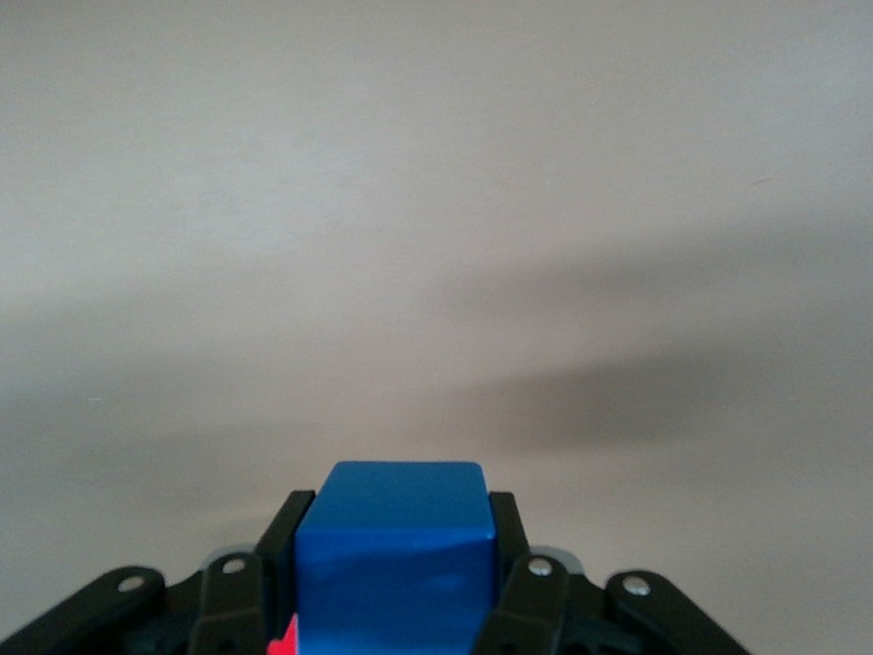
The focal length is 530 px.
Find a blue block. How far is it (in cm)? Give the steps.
Pixel: (396, 535)
Edges: (296, 558), (494, 558)
Size in pixels = 494 − 296 = 198 px
Actual size ≈ 4.7 cm
Depth = focal length × actual size / size in pixels = 530 × 4.7 / 198 = 12.6 cm
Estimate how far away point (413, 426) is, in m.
0.36
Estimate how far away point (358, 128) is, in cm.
32.2
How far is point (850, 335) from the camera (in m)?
0.32
